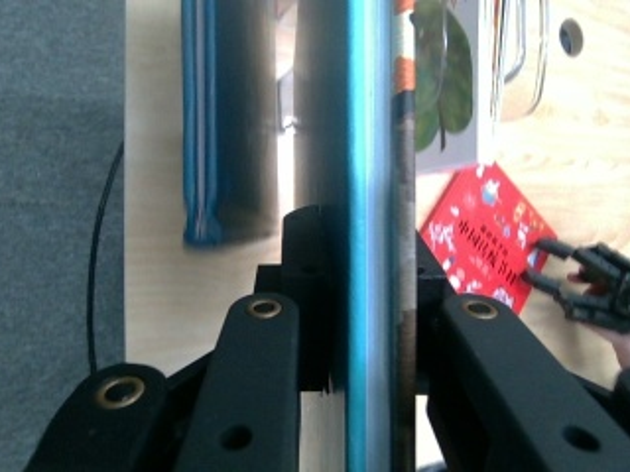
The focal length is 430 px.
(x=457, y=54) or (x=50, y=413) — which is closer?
(x=457, y=54)

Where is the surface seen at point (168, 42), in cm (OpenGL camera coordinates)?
(-12.0, 15.8, -34.4)

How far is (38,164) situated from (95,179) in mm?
110

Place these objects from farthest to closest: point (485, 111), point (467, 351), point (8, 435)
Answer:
point (8, 435), point (485, 111), point (467, 351)

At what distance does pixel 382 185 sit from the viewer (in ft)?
0.220

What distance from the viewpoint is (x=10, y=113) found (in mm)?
831

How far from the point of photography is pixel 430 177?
468 mm

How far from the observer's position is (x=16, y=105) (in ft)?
2.740

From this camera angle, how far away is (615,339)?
0.487 meters

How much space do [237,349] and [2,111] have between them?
39.82 inches

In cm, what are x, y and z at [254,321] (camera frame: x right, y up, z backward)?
(-1.0, -1.4, -7.1)

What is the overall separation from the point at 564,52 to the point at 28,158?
37.60 inches

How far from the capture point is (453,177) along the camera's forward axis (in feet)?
1.569

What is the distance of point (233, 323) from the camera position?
71 mm

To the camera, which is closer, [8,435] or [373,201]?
[373,201]

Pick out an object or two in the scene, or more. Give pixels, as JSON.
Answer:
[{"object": "blue book", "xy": [215, 126]}]

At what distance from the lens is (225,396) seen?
54 millimetres

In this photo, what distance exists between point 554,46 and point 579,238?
0.842 feet
